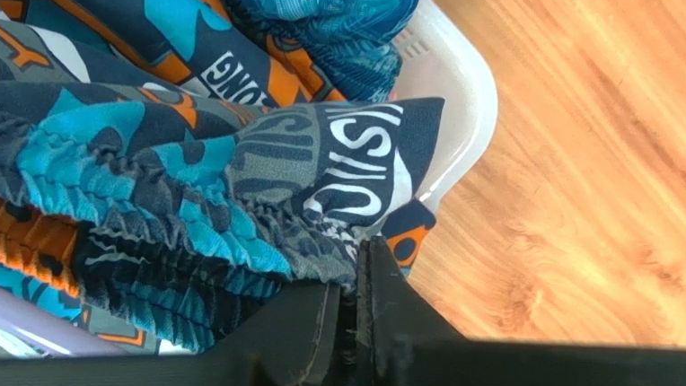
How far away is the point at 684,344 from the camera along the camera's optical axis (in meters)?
0.416

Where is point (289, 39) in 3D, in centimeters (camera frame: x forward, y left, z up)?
(25.6, 2.4, 6.9)

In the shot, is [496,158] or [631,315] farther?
[631,315]

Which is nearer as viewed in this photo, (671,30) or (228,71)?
(228,71)

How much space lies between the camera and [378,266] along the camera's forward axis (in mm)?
117

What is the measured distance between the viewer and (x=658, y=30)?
0.358 metres

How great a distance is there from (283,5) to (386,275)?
0.522 ft

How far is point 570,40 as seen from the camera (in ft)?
1.179

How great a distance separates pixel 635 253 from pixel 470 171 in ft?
0.430

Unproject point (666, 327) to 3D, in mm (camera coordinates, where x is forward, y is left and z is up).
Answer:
(413, -233, -96)

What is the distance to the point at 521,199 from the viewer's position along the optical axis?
0.386 m

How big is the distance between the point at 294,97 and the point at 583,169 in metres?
0.228

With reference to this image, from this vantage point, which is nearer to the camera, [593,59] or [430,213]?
[430,213]

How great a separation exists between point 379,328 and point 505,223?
1.061 feet

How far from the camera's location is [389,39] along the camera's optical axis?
0.256 m

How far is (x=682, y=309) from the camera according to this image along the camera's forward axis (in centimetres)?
40.9

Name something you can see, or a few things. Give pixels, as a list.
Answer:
- gathered waistband [187,195]

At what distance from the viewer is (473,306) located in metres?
0.407
